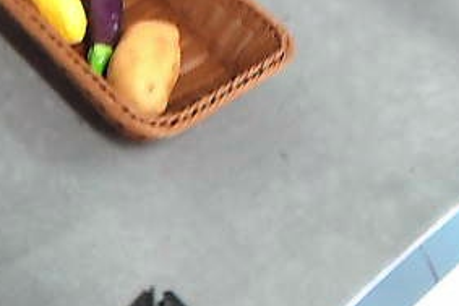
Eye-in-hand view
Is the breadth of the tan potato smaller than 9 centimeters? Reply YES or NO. YES
